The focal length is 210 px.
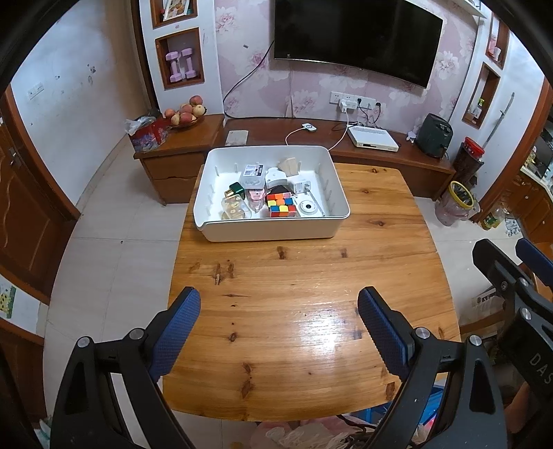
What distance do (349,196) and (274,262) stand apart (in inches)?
10.66

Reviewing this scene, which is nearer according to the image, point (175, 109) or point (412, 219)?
point (412, 219)

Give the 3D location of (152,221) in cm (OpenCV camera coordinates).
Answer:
(-83.2, -6.3, 125.1)

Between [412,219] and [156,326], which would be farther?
[412,219]

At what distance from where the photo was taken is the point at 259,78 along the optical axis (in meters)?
1.072

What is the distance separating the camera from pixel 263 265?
418mm

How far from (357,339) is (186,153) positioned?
1073 mm

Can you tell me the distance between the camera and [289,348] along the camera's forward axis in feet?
1.076

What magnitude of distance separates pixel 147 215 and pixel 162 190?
23.6cm

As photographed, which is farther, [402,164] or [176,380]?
[402,164]

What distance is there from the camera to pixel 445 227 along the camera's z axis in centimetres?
126.9

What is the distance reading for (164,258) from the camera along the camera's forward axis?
1109mm

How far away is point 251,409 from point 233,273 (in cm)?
26.3

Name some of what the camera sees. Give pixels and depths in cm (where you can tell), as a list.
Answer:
- wooden table (304, 311): 36.7 cm
- clear box (253, 172)
- black appliance (434, 135): 105.5 cm
- green-capped bottle (237, 189): 48.1 cm
- fruit bowl (185, 116): 96.1 cm
- white plastic bin (273, 228): 40.0 cm

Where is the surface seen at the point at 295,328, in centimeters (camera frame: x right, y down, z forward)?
(3.3, 17.2, 34.9)

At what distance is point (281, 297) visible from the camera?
1.248ft

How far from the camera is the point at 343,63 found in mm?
916

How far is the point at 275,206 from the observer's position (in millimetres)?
428
